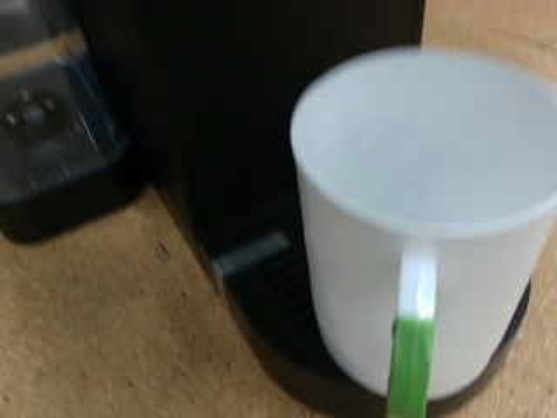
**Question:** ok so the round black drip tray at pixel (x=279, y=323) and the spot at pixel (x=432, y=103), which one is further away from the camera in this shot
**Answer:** The round black drip tray at pixel (x=279, y=323) sits farther back.

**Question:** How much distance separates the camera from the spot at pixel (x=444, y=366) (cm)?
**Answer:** Its depth is about 16.1 cm.

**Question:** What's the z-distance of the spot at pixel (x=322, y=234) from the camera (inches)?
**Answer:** Roughly 5.5 in.

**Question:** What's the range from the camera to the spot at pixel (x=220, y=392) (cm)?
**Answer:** Maybe 21.3 cm.

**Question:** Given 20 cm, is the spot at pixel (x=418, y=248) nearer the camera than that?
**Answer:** Yes.

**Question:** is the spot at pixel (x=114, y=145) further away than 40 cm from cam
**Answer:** No.

